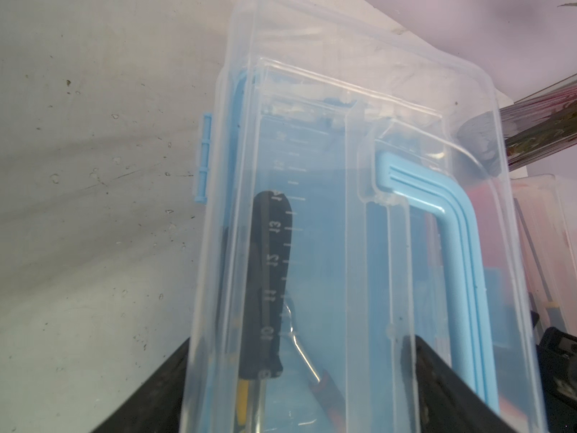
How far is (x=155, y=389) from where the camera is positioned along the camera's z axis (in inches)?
2.74

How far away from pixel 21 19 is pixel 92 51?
0.114 feet

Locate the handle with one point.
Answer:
(462, 262)

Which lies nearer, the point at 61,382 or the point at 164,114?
the point at 61,382

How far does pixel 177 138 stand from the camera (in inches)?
7.52

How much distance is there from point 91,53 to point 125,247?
0.414 ft

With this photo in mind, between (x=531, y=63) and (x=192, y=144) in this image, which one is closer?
(x=192, y=144)

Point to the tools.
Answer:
(268, 284)

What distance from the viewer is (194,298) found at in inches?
7.13

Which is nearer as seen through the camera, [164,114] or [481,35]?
[164,114]

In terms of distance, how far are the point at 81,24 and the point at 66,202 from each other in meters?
0.12

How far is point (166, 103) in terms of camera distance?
0.19m

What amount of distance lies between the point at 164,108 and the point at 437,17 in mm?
458

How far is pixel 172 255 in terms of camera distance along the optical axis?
0.18m

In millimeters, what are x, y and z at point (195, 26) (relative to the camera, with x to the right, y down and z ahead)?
(-78, -151, 210)

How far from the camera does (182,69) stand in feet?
0.66

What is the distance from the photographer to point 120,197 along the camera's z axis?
0.558 feet

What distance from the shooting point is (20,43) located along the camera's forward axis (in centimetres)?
15.8

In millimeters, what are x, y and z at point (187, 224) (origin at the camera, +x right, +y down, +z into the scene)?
(-74, 5, 186)
